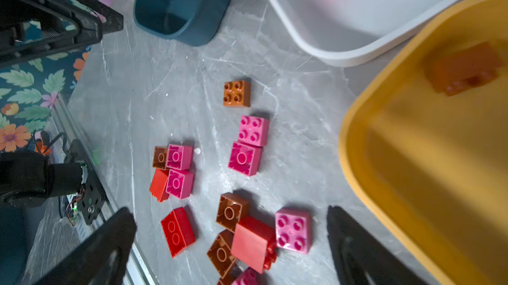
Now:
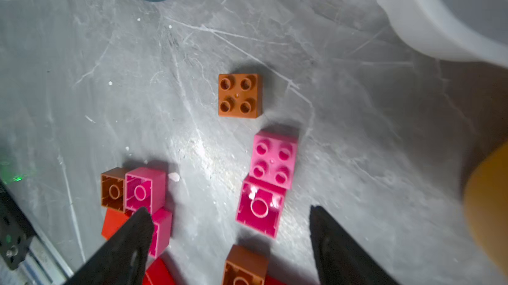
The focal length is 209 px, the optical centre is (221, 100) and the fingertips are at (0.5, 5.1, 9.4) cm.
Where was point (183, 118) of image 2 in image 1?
[206, 112]
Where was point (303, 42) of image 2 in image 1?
[272, 64]
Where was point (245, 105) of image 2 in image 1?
[236, 97]
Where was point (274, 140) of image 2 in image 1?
[251, 117]
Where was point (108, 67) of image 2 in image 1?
[166, 85]
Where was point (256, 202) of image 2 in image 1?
[240, 154]
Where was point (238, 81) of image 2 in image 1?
[233, 84]
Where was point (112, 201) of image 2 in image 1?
[159, 163]
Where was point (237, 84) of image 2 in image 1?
[233, 86]
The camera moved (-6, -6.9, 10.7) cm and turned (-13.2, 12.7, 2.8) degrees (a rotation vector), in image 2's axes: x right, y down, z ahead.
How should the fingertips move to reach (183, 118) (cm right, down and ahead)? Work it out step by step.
Same point in image 1: (206, 112)
Lens distortion: small
Without the rotation = (206, 112) rotated by (13.2, -12.7, -2.8) degrees = (157, 65)
Disparity in y = 65 − 118 = -53 px
Pixels from centre = 65 − 100 = -35 px
Depth = (focal length × move down − pixels from centre × move ahead) / disparity = (209 × (-6.9) − (-35) × 10.7) / (-53) = (-1442.1 − (-374.5)) / (-53) = -1067.6 / (-53) = 20.1 cm
Right of the camera = (x − centre x) × depth / focal length = (183 − 221) × 20.1 / 209 = -3.7 cm
Down from the camera = (y − centre y) × depth / focal length = (118 − 100) × 20.1 / 209 = 1.7 cm
Offset = (right, down, depth) − fingertips = (-3.7, 1.7, 20.1) − (0.5, 5.1, 9.4) = (-4.2, -3.4, 10.7) cm
Between the fingers? no
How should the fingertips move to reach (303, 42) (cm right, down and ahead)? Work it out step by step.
Same point in image 1: (272, 64)
Lens distortion: small
Without the rotation = (272, 64) rotated by (13.2, -12.7, -2.8) degrees = (223, 12)
Disparity in x = 223 − 303 = -80 px
Pixels from centre = 223 − 221 = 2 px
Depth = (focal length × move right − pixels from centre × move ahead) / disparity = (209 × (-6) − 2 × 10.7) / (-80) = (-1254 − 21.4) / (-80) = -1275.4 / (-80) = 15.9 cm
Right of the camera ≈ 6.2 cm
Down from the camera ≈ -4.1 cm
Offset = (right, down, depth) − fingertips = (6.2, -4.1, 15.9) − (0.5, 5.1, 9.4) = (5.7, -9.2, 6.5) cm
Between the fingers? no
